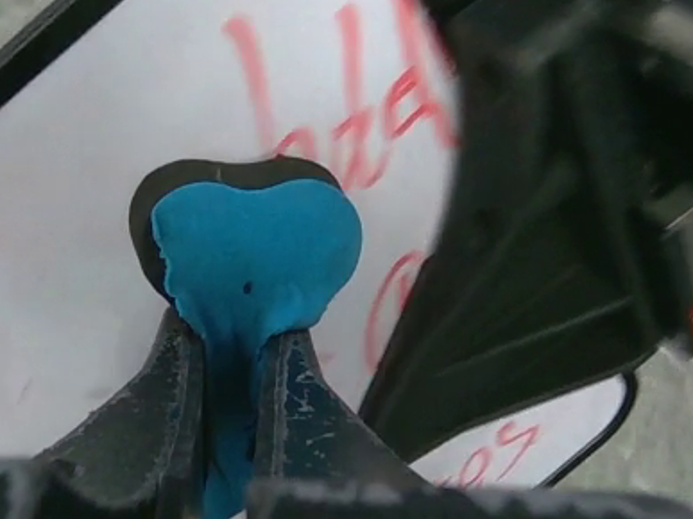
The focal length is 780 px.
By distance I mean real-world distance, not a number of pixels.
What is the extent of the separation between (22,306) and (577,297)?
0.12 m

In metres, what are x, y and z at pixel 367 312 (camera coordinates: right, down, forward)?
(0.004, 0.012, 0.174)

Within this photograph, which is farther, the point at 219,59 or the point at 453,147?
the point at 453,147

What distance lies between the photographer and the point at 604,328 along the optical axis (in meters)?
0.19

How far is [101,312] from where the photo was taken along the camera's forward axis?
14.0 cm

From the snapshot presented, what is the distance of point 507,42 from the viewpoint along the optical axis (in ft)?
0.42

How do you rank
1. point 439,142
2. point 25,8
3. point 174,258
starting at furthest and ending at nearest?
point 25,8 → point 439,142 → point 174,258

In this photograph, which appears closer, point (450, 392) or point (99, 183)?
point (99, 183)

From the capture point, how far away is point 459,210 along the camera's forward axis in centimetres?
16.3

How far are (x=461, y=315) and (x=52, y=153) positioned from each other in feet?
0.30

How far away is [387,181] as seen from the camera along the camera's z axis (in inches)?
6.14

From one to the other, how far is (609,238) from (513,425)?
0.259 ft

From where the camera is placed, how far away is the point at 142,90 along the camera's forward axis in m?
0.12

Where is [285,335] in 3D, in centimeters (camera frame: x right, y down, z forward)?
(-1.0, 1.2, 12.5)

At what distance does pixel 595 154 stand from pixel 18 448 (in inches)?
4.80

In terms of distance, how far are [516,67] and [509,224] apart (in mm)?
34

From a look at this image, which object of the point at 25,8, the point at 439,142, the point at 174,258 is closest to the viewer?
the point at 174,258

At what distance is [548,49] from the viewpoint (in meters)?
0.13

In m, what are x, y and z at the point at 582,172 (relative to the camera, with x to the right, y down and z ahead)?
(0.044, -0.017, 0.150)

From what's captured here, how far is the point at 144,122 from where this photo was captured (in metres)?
0.12

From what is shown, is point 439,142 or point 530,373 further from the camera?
point 530,373

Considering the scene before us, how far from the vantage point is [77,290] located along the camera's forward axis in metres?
0.14
